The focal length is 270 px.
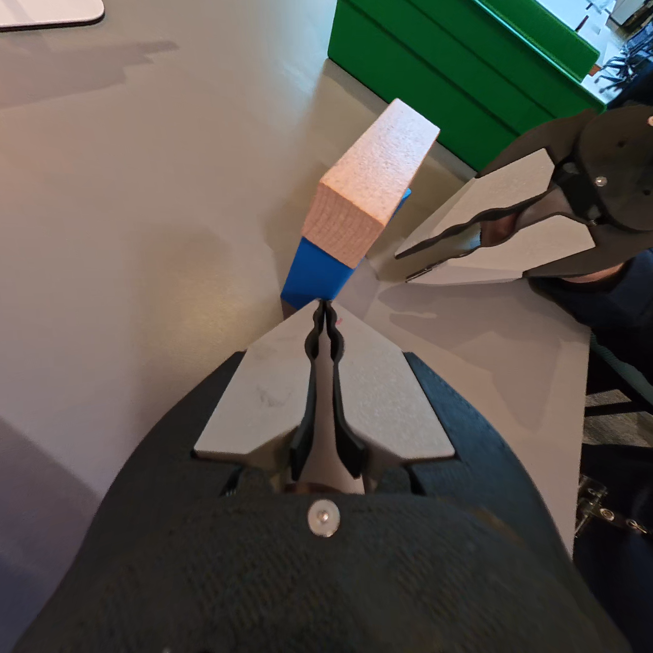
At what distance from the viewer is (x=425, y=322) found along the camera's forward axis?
0.690 ft

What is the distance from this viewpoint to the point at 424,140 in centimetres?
13.4

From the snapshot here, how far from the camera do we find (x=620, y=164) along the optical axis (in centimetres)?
15.1

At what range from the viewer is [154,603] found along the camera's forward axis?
0.040 m

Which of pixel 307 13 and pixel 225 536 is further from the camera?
pixel 307 13

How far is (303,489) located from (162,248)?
15.7 centimetres

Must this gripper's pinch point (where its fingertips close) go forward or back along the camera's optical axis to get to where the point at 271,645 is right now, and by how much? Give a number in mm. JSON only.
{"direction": "back", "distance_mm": 116}

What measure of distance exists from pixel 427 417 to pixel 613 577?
1.045 ft

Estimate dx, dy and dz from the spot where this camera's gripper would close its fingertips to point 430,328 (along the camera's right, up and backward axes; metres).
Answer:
(0.080, -0.016, -0.056)

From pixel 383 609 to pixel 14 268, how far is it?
0.199 m

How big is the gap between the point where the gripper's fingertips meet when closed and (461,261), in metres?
0.086

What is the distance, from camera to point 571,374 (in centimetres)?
24.3

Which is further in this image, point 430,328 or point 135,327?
point 430,328

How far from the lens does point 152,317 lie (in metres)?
0.147

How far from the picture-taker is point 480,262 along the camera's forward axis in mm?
162

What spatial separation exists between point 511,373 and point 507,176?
144 millimetres

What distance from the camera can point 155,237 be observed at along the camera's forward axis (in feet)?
0.540

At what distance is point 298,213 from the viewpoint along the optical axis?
8.27 inches

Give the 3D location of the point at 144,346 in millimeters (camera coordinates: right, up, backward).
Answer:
(-93, -10, -140)

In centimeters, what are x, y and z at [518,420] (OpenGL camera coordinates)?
(14.2, -6.9, -20.2)

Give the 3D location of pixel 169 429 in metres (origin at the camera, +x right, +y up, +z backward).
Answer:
(-0.040, -0.026, -0.069)

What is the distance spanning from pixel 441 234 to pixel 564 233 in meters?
0.066

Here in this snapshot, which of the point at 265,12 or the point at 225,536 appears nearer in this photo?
the point at 225,536

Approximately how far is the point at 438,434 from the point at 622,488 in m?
0.370

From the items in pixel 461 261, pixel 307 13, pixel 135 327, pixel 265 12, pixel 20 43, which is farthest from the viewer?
pixel 307 13

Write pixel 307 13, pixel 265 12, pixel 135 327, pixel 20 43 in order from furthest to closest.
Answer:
pixel 307 13 → pixel 265 12 → pixel 20 43 → pixel 135 327

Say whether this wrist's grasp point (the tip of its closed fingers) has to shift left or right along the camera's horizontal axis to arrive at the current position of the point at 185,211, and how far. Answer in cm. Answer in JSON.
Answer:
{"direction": "left", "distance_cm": 9.1}
